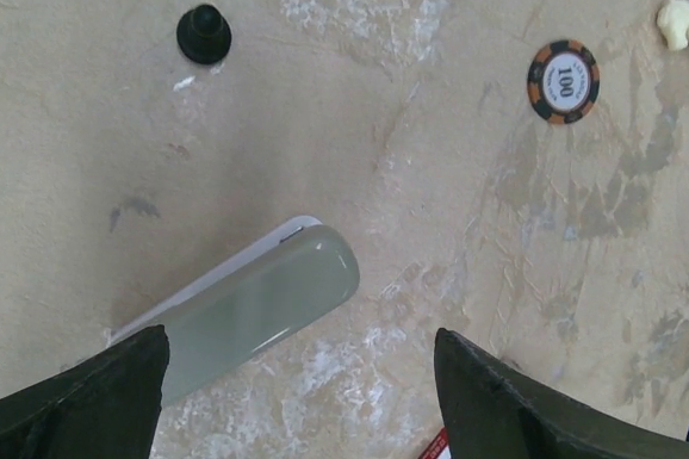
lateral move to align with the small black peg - Left: 4 cm
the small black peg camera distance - 20 cm
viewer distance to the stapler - 18 cm
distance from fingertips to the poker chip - 19 cm
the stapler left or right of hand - Left
